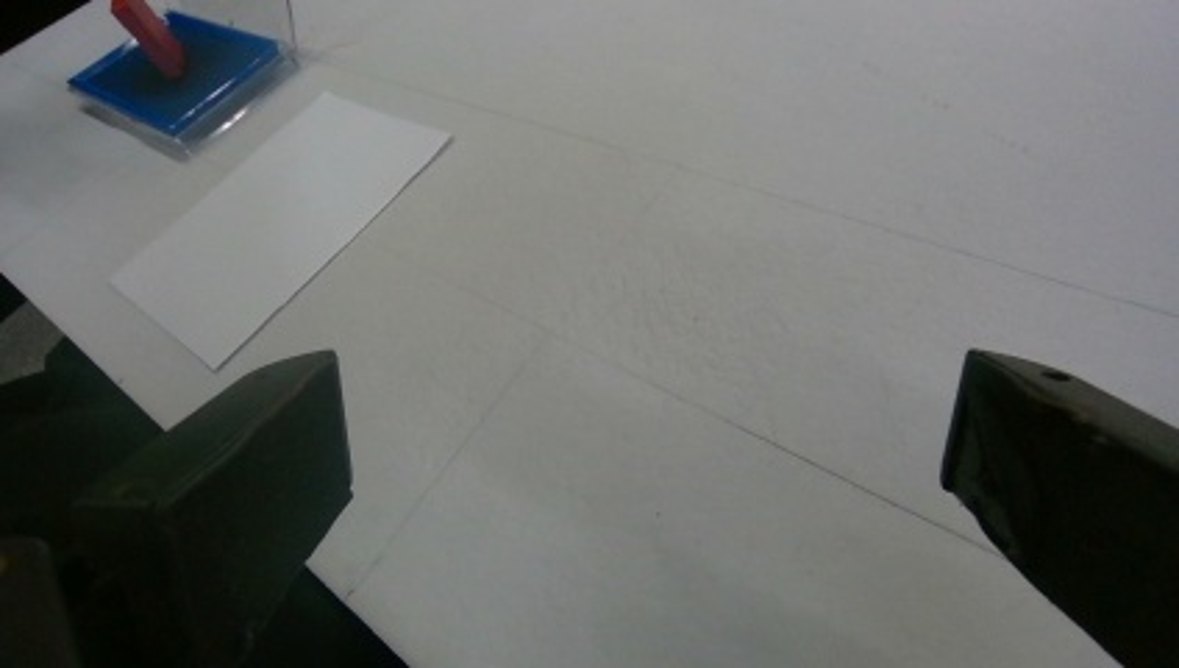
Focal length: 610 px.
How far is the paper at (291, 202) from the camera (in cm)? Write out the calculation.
True size: about 14.7 cm
Endpoints: (164, 324), (383, 114)
Size in pixels = sqrt((383 - 164)^2 + (324 - 114)^2) = 303 px
Distance = focal length * true size / size in pixels = 610 * 14.7 / 303 = 29.6 cm
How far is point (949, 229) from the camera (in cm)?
21.0
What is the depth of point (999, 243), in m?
0.203
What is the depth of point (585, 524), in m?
0.179
